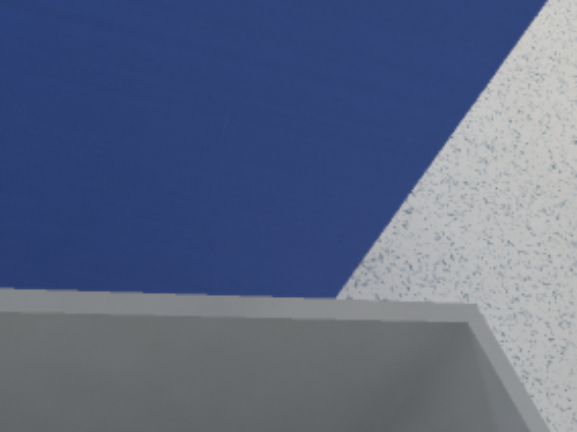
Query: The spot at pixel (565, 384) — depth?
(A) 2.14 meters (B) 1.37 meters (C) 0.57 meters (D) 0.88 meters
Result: D
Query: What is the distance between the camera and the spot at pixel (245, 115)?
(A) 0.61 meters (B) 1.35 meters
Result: A
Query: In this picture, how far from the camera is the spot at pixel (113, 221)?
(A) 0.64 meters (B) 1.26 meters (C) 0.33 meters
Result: A
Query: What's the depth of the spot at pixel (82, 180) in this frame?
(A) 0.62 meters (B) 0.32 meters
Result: A
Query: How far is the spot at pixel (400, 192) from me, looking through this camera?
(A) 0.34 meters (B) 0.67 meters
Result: B
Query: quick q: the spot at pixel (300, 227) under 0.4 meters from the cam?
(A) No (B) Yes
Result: A
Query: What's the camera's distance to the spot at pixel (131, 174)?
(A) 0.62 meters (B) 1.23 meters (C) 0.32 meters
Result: A
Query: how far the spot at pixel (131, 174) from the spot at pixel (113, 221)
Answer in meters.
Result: 0.03 meters
